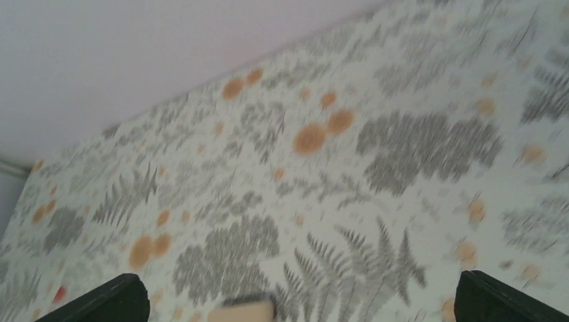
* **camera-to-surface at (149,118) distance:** 60.1 centimetres
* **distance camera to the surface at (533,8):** 30.3 centimetres
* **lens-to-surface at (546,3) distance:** 29.8 centimetres
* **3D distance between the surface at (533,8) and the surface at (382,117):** 16.7 centimetres
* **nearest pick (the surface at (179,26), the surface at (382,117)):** the surface at (382,117)
